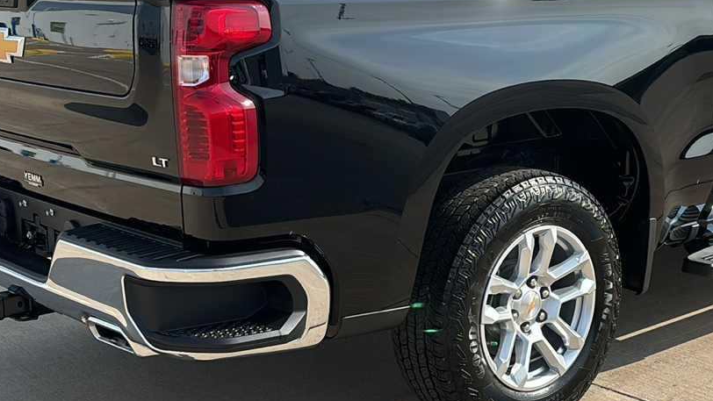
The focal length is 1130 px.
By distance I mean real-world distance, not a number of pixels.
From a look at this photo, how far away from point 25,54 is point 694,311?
2.81 m

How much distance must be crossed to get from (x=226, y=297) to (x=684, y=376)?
179cm

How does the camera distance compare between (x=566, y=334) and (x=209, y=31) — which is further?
(x=566, y=334)

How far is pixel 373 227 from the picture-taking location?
10.2 ft

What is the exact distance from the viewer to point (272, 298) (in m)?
3.06

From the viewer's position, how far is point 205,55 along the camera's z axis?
9.39ft

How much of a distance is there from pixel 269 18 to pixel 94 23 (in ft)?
1.76

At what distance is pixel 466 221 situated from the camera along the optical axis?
3.29m

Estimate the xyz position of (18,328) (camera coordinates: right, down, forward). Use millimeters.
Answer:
(-1375, 523, 4830)

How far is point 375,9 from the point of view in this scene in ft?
10.1

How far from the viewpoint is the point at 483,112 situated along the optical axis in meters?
3.28

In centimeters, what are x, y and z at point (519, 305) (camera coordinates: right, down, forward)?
(50, 33, 346)

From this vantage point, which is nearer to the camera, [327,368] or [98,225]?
[98,225]

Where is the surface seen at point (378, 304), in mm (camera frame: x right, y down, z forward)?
(65, 295, 3209)

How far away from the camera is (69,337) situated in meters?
4.72

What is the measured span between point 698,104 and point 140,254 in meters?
1.99

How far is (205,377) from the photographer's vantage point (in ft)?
13.8

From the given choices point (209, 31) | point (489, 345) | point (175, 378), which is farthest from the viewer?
point (175, 378)

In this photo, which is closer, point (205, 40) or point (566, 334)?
point (205, 40)

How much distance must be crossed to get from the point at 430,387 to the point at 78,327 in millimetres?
2010

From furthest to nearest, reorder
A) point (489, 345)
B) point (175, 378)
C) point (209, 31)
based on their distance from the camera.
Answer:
point (175, 378), point (489, 345), point (209, 31)

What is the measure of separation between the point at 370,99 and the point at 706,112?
1433 mm

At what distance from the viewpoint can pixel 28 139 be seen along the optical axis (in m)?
3.56
